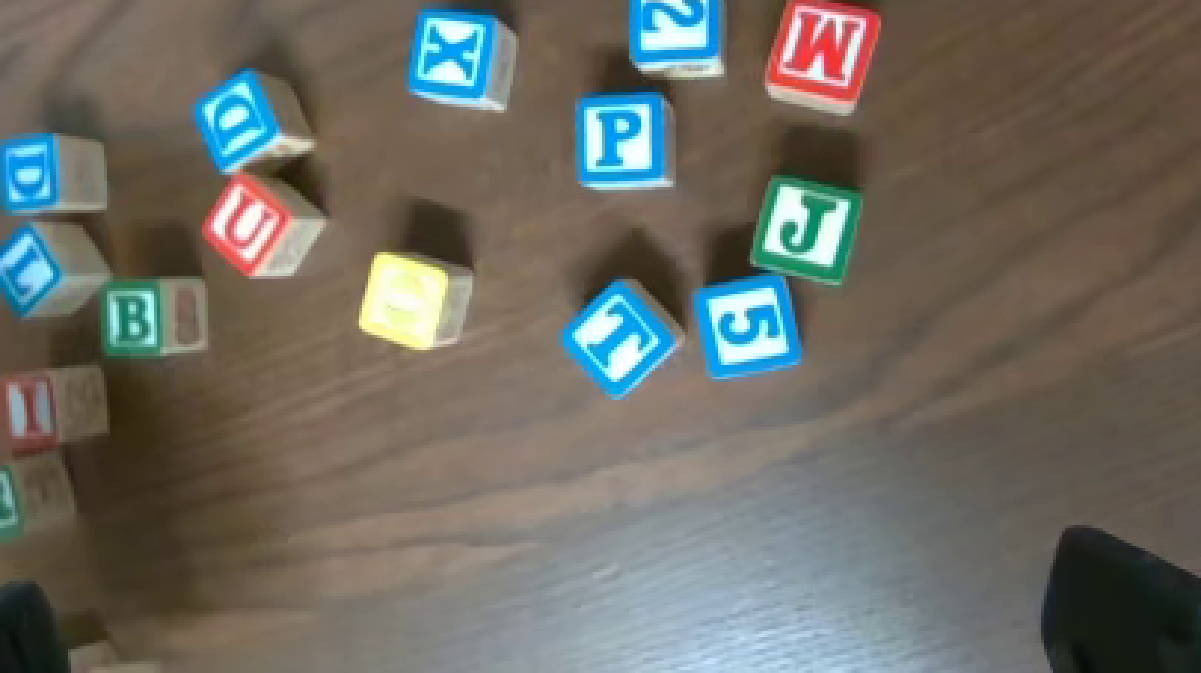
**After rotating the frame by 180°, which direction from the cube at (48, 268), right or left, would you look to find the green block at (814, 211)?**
Left

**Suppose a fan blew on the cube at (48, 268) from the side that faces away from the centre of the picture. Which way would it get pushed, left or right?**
Right

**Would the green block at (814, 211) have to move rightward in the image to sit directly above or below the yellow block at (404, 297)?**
No

